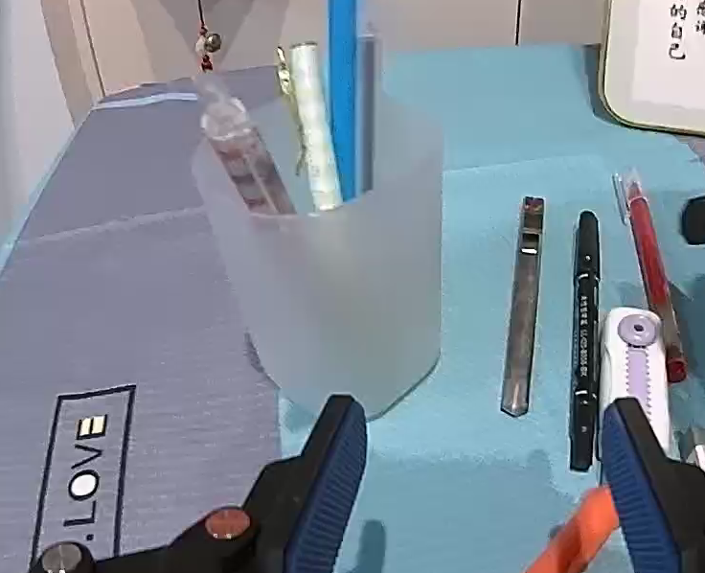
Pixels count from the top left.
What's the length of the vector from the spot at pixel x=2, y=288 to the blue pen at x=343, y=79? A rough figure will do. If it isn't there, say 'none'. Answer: 9in
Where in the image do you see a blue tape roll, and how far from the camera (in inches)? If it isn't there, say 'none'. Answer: none
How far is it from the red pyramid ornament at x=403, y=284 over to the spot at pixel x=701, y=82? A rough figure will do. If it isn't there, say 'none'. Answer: none
